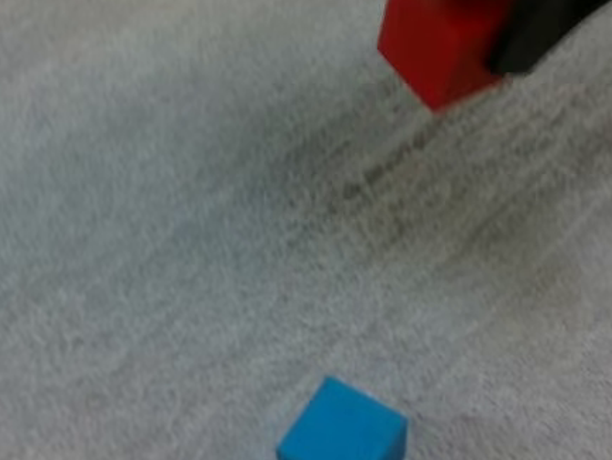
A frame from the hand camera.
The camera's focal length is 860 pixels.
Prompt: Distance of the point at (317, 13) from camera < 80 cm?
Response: Yep

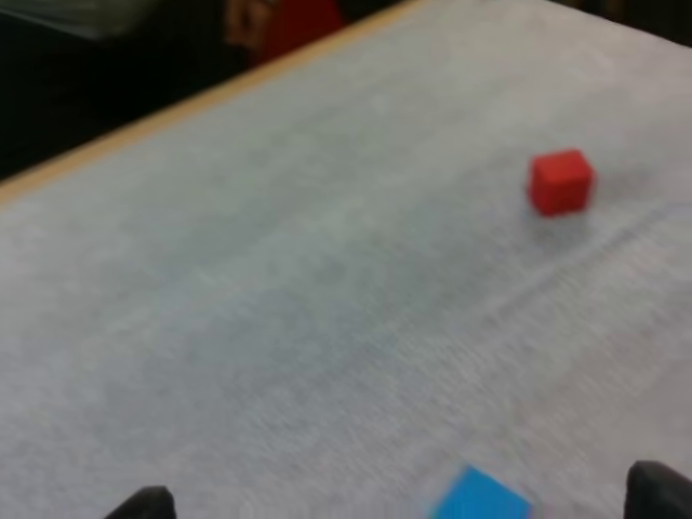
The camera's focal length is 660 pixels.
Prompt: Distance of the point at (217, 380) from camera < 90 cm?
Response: Yep

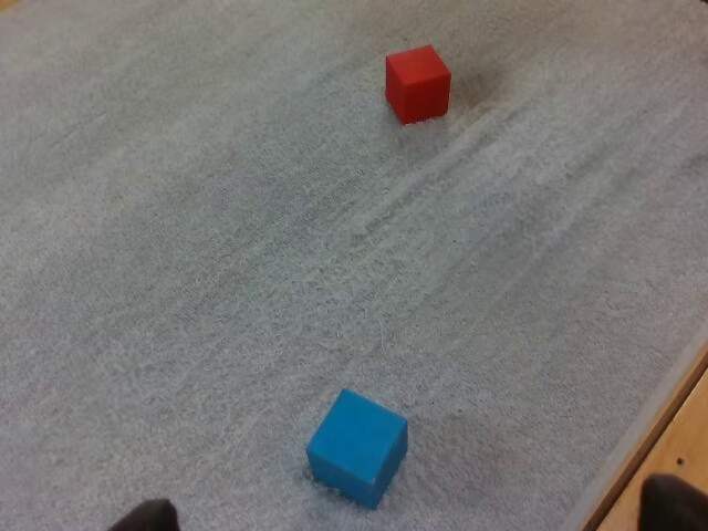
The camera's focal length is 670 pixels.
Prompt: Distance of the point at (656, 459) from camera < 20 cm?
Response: Nope

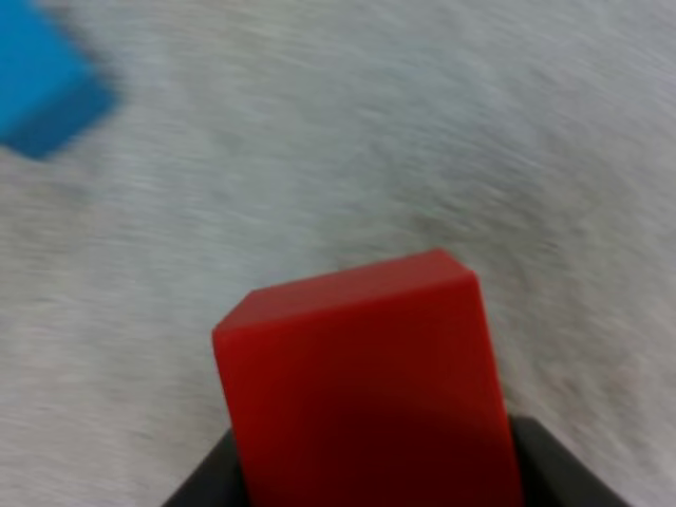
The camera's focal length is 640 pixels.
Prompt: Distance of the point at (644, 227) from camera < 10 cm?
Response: Nope

